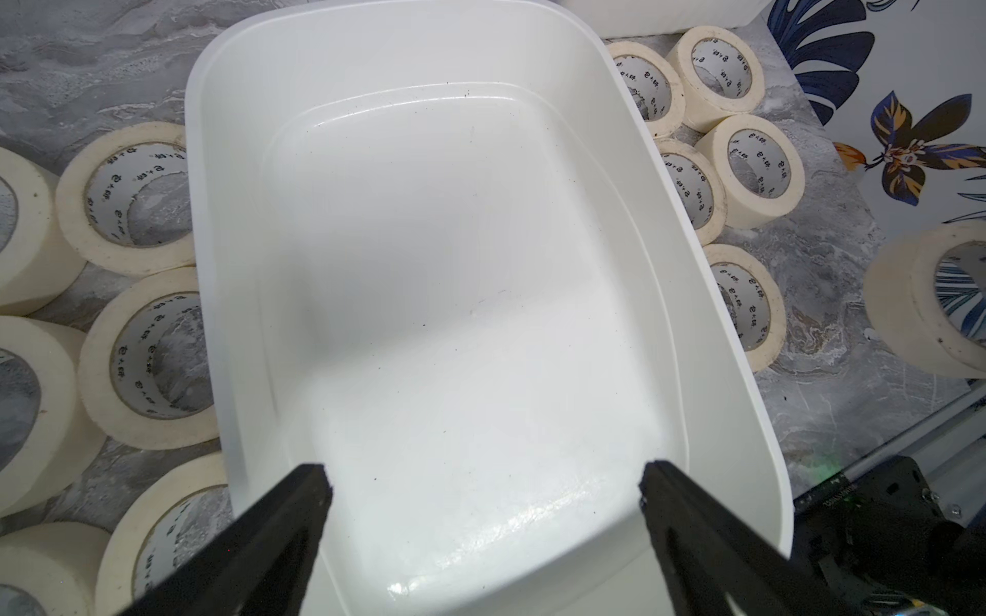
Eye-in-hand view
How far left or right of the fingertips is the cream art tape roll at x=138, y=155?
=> Left 26.6 cm.
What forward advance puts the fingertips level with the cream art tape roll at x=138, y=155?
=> ~21.7 cm.
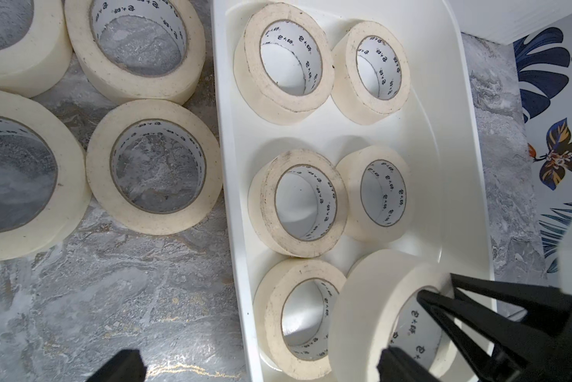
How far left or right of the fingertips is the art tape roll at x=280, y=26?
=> Right 2.3 cm.
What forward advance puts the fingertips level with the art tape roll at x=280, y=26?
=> ~29.1 cm.
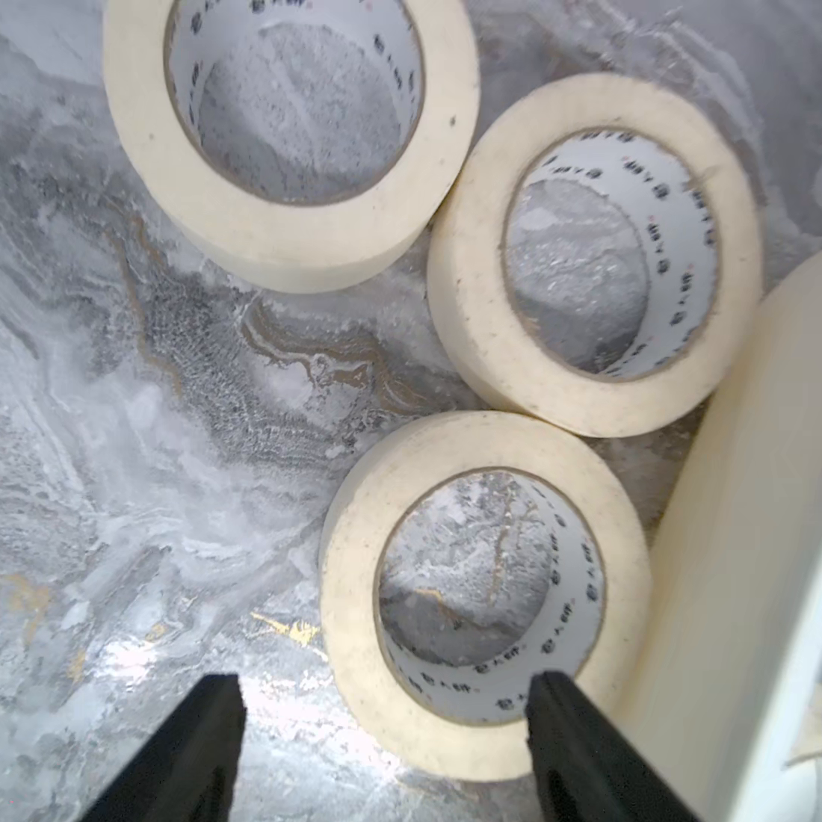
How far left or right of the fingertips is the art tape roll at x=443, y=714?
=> Right 1.9 cm.
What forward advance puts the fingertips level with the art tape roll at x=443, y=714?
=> ~4.5 cm.
